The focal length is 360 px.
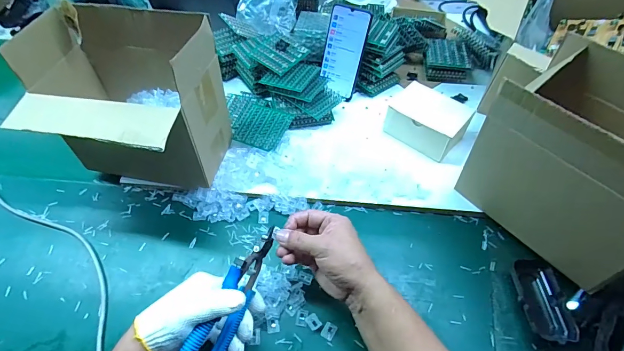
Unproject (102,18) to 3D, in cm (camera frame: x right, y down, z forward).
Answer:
(-30.2, -22.6, 51.3)

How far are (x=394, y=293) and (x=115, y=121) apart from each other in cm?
40.2

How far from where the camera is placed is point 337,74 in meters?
0.710

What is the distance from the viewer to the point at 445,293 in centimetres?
51.4

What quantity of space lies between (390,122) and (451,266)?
26.0cm

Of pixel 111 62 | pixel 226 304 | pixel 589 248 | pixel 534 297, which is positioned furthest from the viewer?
pixel 111 62

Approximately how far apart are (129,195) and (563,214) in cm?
63.6

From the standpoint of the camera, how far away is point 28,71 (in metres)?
0.476

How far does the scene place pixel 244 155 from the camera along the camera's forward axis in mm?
609

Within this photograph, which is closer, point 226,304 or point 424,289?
point 226,304

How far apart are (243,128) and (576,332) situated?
562 millimetres

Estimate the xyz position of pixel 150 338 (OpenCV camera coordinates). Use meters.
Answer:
(-0.178, 0.180, 0.384)

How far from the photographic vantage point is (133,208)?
58.0 centimetres

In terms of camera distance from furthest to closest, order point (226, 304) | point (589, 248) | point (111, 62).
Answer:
point (111, 62), point (589, 248), point (226, 304)

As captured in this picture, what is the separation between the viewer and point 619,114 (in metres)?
0.460

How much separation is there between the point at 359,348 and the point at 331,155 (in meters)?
0.307

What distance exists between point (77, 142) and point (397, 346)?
0.550m

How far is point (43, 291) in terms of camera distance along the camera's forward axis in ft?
1.619

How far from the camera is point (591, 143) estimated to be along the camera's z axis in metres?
0.381

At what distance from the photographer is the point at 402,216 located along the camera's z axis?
582 mm

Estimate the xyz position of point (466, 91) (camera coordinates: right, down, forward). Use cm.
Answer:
(31.5, -17.1, 75.4)

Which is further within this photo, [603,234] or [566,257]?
[566,257]
